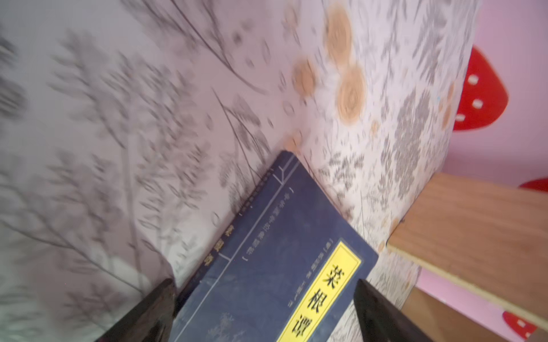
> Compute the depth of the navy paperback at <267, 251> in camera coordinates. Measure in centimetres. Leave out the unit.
11.9
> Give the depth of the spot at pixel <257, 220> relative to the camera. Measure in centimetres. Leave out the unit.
11.2
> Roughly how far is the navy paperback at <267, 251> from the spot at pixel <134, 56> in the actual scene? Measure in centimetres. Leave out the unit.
10.8
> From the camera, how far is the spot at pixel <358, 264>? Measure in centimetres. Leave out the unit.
17.3
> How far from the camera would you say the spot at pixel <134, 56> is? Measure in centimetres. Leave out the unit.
6.7
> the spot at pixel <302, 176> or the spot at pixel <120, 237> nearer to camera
spot at pixel <120, 237>
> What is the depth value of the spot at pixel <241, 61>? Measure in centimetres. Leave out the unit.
9.0
